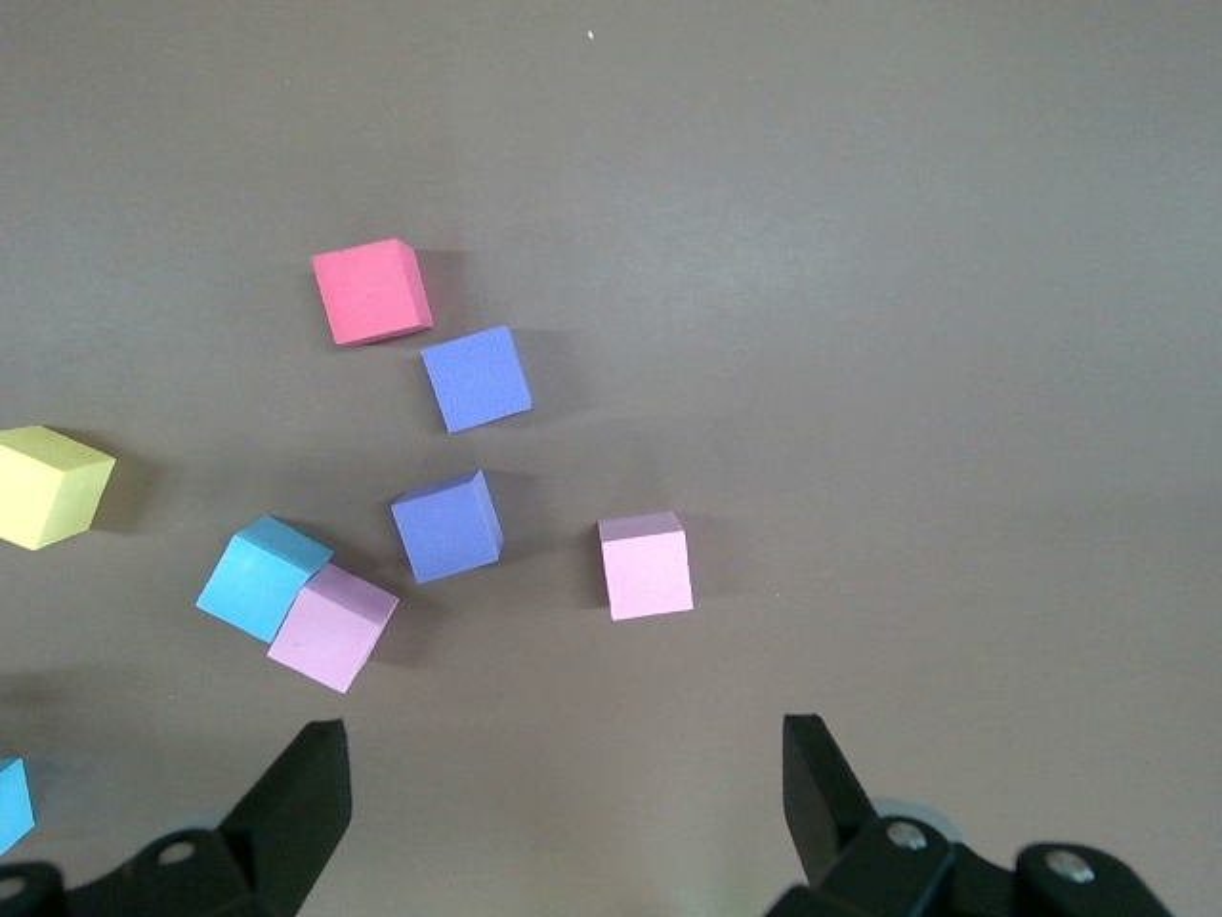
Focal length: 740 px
Tell me the width of the light blue block located at (270, 558) in the real world. 0.057 meters.
How wide is the pink cube located at (371, 285) from the gripper's point of view? 0.066 meters.
In this image, is the purple block located at (642, 545) narrower than 0.03 meters? No.
How far away from the viewer does the yellow block located at (52, 478) sit? 0.505 meters.
